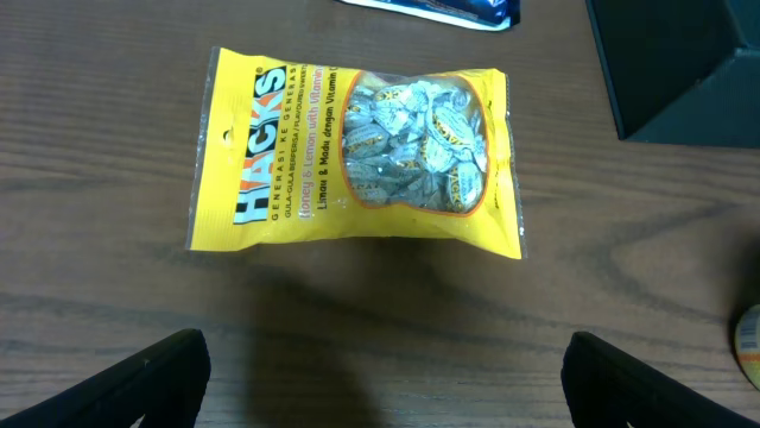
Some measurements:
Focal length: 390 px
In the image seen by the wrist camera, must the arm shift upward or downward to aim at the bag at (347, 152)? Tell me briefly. Shift up.
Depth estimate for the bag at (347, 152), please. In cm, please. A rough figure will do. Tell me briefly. That's 19 cm.
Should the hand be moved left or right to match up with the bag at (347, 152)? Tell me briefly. Left, no doubt.
